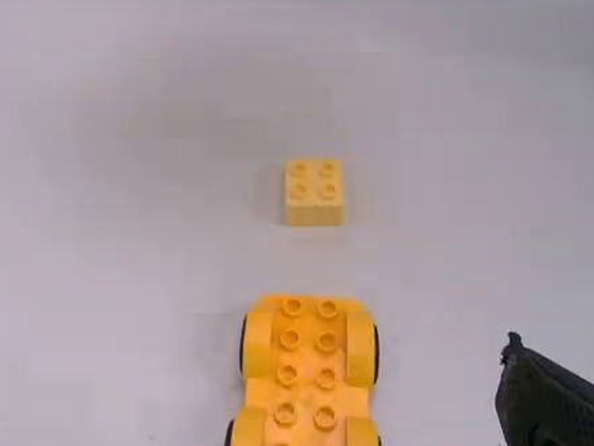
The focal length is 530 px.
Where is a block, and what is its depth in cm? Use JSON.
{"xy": [314, 192], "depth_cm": 29.7}
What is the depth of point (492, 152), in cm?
33.0
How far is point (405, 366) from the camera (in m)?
0.25
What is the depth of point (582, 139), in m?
0.33
